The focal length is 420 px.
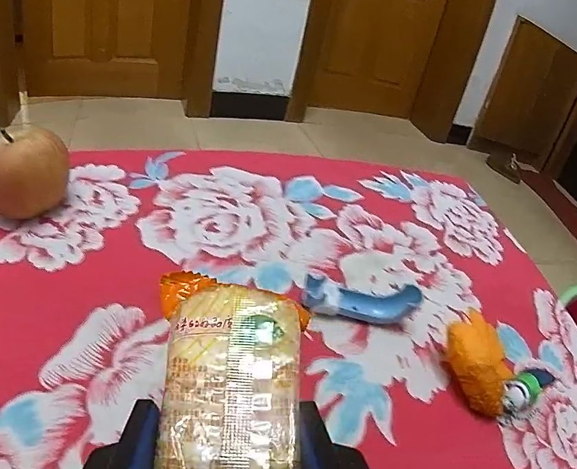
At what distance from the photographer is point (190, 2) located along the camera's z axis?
1.599 metres

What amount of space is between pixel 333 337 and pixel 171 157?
22.3cm

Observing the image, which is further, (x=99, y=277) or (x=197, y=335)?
(x=99, y=277)

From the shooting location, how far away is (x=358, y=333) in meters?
0.249

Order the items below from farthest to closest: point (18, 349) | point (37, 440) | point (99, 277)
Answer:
1. point (99, 277)
2. point (18, 349)
3. point (37, 440)

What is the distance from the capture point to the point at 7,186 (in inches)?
9.12

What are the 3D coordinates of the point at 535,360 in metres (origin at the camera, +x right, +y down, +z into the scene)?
(0.190, 0.085, 0.269)

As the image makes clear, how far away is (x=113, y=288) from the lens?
232mm

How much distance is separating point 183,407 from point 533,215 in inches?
87.36

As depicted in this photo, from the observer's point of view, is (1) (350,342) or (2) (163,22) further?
(2) (163,22)

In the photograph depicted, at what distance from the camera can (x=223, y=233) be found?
29.4cm

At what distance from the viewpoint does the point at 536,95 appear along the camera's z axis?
85.91 inches

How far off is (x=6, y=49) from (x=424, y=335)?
186.9 centimetres

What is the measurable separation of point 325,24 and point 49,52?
4.111ft

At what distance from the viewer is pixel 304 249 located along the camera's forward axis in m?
0.299

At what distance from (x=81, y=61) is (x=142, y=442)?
203.3 cm

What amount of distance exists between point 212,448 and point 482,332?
207 mm

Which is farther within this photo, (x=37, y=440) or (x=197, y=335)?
(x=37, y=440)

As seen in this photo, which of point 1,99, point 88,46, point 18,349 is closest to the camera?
point 18,349

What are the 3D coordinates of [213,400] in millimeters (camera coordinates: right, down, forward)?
(-20, 44, 105)

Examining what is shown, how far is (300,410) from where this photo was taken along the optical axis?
0.110 meters

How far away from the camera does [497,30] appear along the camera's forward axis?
6.210ft

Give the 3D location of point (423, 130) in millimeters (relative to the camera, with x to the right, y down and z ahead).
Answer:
(794, -624, 2342)
